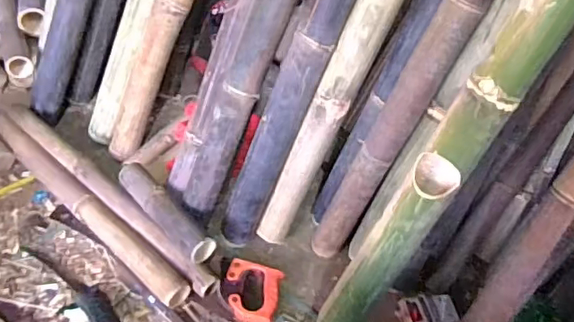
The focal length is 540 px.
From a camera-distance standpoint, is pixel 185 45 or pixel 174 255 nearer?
pixel 174 255

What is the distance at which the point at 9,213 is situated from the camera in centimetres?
109.1

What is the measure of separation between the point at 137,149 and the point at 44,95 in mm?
253

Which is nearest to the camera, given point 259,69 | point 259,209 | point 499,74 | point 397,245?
point 499,74

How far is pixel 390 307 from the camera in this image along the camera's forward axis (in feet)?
3.339

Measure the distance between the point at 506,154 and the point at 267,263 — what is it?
0.505 metres

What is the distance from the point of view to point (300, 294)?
1.008m

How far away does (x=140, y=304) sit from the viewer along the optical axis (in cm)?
96.5

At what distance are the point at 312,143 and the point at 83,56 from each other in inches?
23.96

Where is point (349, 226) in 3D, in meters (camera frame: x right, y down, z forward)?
(0.119, 0.124, 1.016)

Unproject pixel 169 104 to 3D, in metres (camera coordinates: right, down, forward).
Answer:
(-0.288, -0.139, 1.331)

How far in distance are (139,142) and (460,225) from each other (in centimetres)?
68.4

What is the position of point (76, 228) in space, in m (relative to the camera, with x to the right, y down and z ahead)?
(-0.425, 0.137, 1.092)

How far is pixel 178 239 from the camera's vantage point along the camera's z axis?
974mm

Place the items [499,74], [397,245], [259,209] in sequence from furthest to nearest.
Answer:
[259,209] → [397,245] → [499,74]

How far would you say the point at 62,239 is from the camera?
105.8 centimetres

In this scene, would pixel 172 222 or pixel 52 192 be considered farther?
pixel 52 192

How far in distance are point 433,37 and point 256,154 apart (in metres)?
0.367

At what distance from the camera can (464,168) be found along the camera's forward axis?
26.00 inches

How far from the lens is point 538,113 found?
3.166 ft

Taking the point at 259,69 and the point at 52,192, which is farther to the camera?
the point at 52,192

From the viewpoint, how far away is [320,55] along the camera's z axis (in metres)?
0.868

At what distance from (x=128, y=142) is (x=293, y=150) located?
0.403m
